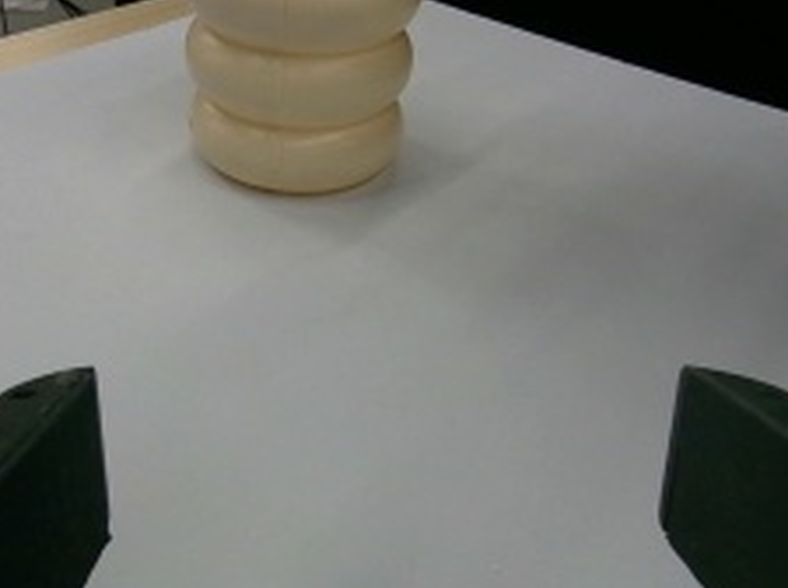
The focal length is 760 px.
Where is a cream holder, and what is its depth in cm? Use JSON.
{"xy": [302, 1], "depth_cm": 28.8}
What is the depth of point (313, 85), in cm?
31.1
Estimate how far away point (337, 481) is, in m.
0.233
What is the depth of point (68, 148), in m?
0.375
